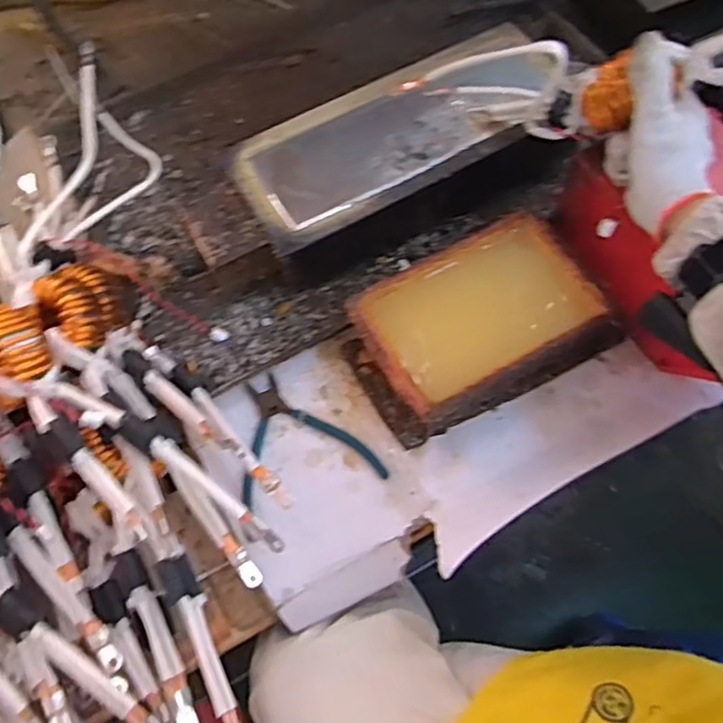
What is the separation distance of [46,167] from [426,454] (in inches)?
19.15

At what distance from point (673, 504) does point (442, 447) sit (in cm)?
101.5

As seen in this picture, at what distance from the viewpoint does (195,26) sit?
876 mm

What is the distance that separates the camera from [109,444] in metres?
0.527

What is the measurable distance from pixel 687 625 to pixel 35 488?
128.2 cm

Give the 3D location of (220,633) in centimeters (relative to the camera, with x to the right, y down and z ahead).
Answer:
(-11.7, 22.5, 55.6)

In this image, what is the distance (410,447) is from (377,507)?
59mm

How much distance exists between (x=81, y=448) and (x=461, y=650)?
0.378 meters

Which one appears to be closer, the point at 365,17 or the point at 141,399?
the point at 141,399

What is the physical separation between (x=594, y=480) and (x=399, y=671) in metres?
0.984

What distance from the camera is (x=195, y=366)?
629 millimetres

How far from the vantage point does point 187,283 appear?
0.670 meters

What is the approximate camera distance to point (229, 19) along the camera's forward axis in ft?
2.876

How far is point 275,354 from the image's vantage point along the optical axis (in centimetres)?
62.9

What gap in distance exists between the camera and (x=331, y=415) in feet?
1.984

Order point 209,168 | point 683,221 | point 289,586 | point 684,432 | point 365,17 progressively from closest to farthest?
1. point 683,221
2. point 289,586
3. point 209,168
4. point 365,17
5. point 684,432

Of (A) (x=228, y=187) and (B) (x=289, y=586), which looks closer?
(B) (x=289, y=586)

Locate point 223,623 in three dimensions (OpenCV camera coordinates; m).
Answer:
(-0.115, 0.218, 0.559)

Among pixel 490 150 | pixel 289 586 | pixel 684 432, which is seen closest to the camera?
pixel 289 586

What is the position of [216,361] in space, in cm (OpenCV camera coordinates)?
(-13.7, 0.0, 63.2)

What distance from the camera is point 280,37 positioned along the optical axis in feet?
2.757

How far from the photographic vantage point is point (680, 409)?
1.948ft

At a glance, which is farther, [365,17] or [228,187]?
[365,17]
